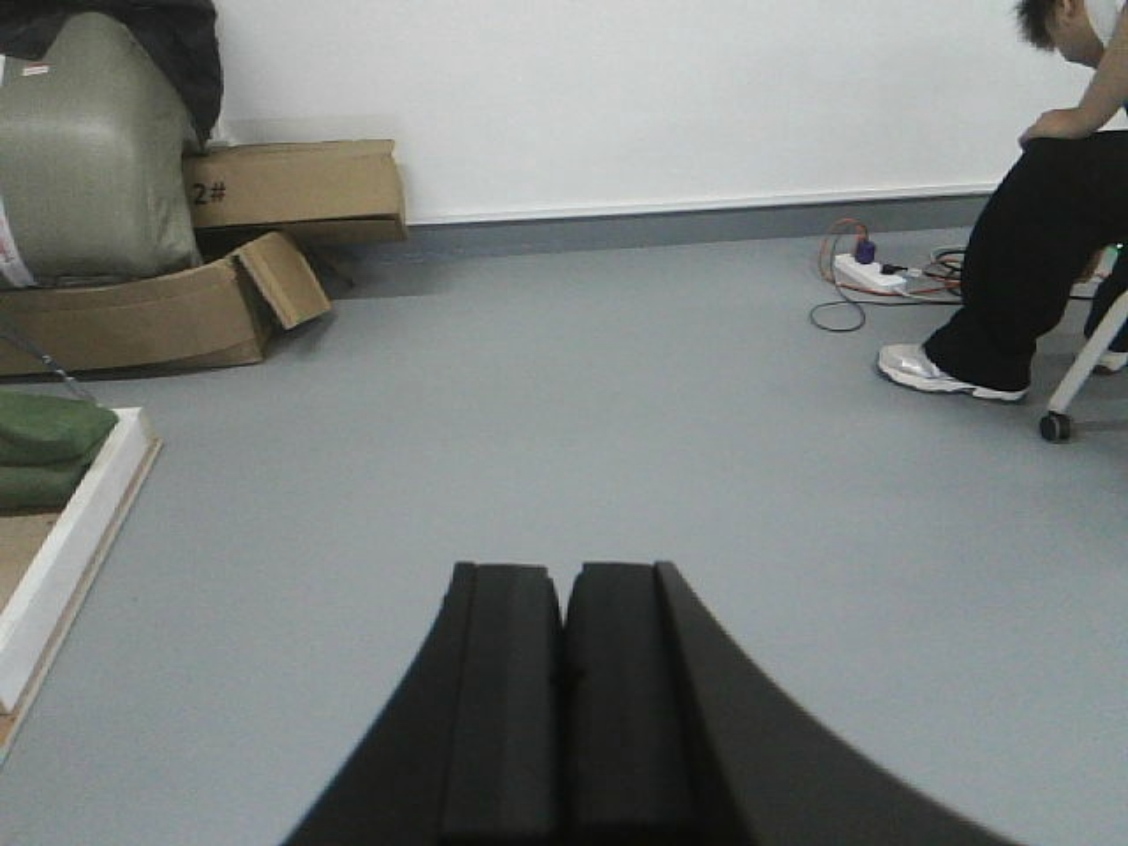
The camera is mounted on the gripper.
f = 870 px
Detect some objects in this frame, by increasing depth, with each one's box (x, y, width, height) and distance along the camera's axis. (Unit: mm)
- cardboard box: [0, 409, 160, 352], 1332 mm
- green fabric bag: [0, 391, 118, 118], 1486 mm
- white chair: [1040, 291, 88, 151], 1702 mm
- large green wrapped bundle: [0, 12, 199, 275], 1779 mm
- white sneaker: [876, 344, 150, 58], 1891 mm
- cardboard box: [0, 233, 331, 142], 1931 mm
- cardboard box: [185, 141, 222, 104], 2103 mm
- white power strip: [834, 254, 72, 40], 2294 mm

